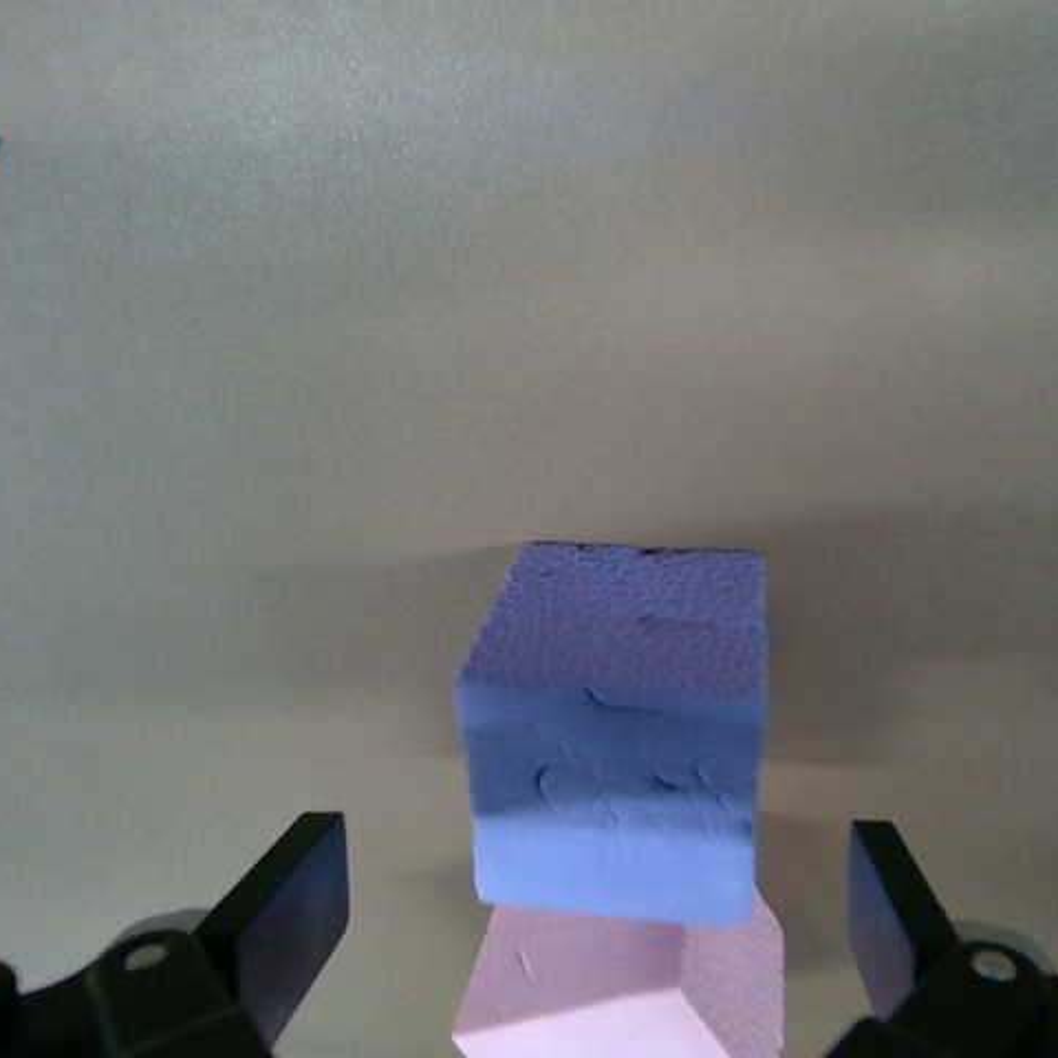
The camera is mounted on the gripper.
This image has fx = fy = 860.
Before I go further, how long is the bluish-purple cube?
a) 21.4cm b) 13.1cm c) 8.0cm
c)

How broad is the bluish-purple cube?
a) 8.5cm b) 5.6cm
b)

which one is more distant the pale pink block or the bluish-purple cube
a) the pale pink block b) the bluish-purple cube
a)

